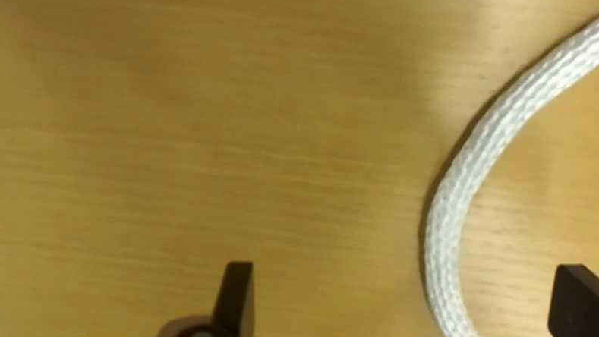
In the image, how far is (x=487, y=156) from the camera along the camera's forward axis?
213 mm

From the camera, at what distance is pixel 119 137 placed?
0.754 feet

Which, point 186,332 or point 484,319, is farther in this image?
point 484,319

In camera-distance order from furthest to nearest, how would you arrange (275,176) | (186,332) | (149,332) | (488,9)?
(149,332), (275,176), (488,9), (186,332)

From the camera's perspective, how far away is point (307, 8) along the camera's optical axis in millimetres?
211

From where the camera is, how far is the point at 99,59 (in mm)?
222

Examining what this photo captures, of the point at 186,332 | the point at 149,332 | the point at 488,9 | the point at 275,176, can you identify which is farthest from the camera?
the point at 149,332

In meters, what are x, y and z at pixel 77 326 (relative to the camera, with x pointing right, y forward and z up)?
(-0.103, 0.254, -0.074)

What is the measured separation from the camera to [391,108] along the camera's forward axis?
0.712 feet

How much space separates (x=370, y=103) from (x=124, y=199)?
110mm

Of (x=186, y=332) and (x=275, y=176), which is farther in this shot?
(x=275, y=176)

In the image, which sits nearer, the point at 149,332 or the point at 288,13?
the point at 288,13

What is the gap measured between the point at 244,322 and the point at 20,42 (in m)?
0.160

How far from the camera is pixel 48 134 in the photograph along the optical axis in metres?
0.232

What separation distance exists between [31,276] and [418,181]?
177mm

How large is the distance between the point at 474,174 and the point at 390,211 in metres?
0.036

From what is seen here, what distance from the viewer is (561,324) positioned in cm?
15.1

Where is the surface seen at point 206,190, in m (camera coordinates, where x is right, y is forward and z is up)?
(-0.039, 0.232, -0.009)

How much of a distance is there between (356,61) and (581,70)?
8.1 centimetres

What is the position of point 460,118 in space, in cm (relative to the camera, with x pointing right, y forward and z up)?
(6.2, 21.6, 1.9)

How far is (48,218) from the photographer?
24.2 cm

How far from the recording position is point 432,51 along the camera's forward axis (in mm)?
210

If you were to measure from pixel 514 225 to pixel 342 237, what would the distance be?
0.229 feet
